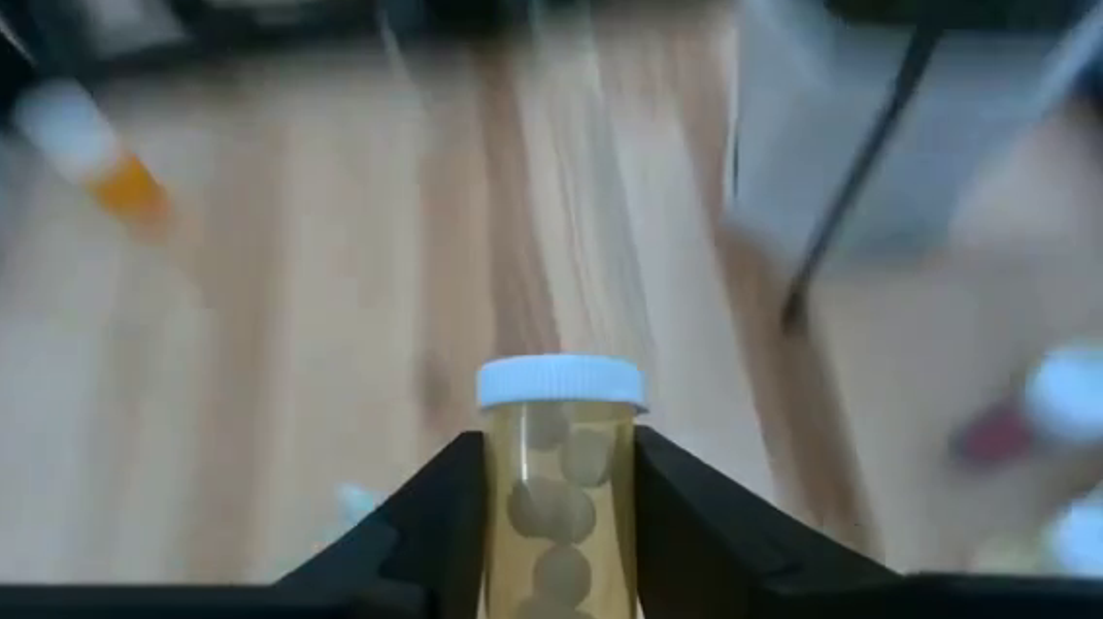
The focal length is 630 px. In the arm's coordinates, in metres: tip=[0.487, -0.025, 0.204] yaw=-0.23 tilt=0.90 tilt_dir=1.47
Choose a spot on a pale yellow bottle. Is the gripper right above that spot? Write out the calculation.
Pale yellow bottle: at (562, 402)
Going straight down, the gripper lands at: (551, 456)
Error right in the picture ~ 0.003 m
Error up in the picture ~ 0.001 m
Picture right, in the arm's axes = (cos(yaw), sin(yaw)) = (cos(-0.23), sin(-0.23)) = (0.974, -0.228)
Picture up, in the arm's axes = (-sin(yaw), cos(yaw)) = (0.228, 0.974)
Move = error right * picture right + error up * picture up = 0.003 * (0.974, -0.228) + 0.001 * (0.228, 0.974) = (0.003, 0.000) m
Goal = tip + move = (0.487, -0.025) + (0.003, 0.000) = (0.490, -0.025) m
Distance to move = sqrt(0.003**2 + 0.000**2) = 0.003 m
Lined up (within 0.02 m)? 0.003 < 0.02, so yes
